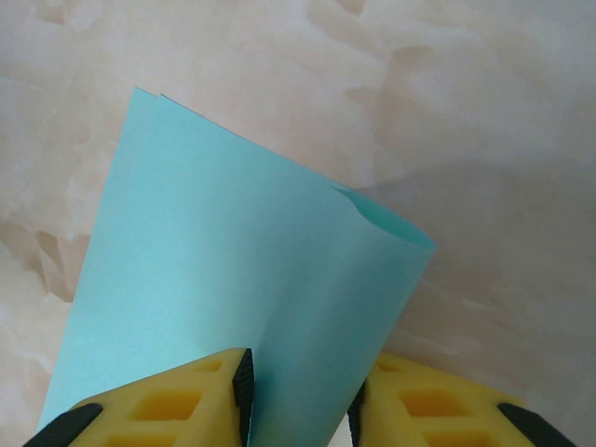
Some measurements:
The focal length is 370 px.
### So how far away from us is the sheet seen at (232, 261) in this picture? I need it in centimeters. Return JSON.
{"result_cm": 10.0}

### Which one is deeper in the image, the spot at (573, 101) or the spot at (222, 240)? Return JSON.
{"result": "spot at (222, 240)"}

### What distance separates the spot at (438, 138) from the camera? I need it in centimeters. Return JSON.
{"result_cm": 8.0}

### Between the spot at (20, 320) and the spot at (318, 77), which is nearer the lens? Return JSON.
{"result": "spot at (318, 77)"}

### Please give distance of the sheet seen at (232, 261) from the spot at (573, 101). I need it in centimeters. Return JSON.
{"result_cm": 8.5}

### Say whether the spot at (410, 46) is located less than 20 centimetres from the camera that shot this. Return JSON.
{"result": true}

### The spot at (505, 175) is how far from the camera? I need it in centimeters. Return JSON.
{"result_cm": 7.7}

